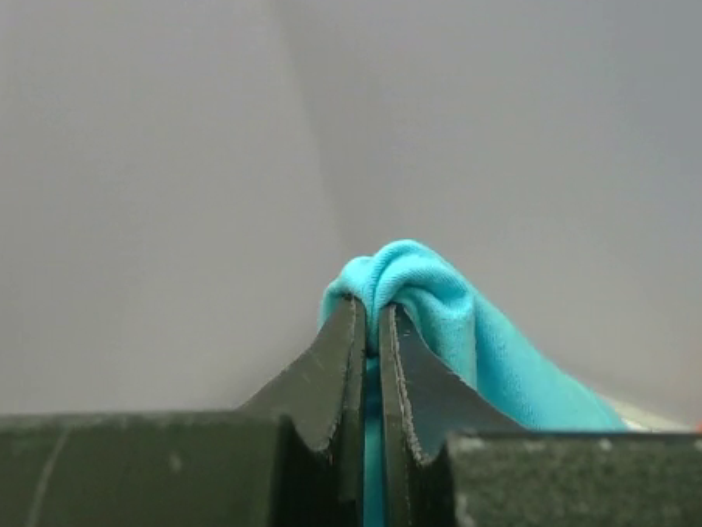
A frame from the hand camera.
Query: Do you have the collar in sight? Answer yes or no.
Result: no
Query: Does the teal fabric @ <415, 289> appear closer to the camera than pixel <536, 219> in this picture? Answer yes or no.
Result: yes
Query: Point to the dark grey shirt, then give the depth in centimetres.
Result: not visible
